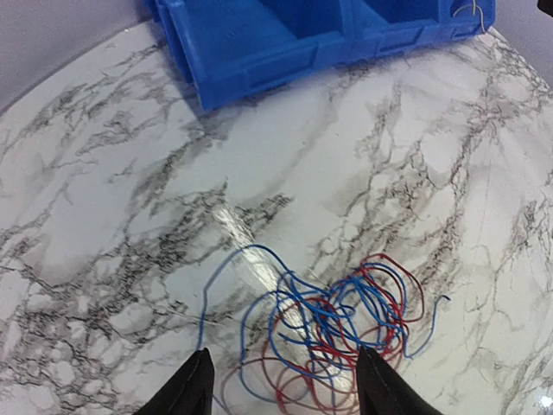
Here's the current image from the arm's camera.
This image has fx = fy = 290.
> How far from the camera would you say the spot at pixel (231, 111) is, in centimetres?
approximately 26.4cm
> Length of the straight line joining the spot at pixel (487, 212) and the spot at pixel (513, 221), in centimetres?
approximately 4.3cm
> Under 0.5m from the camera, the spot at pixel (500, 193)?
yes
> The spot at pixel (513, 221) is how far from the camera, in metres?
approximately 0.253m
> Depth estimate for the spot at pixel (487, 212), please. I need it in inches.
approximately 10.0in
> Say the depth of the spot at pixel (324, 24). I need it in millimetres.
approximately 242mm
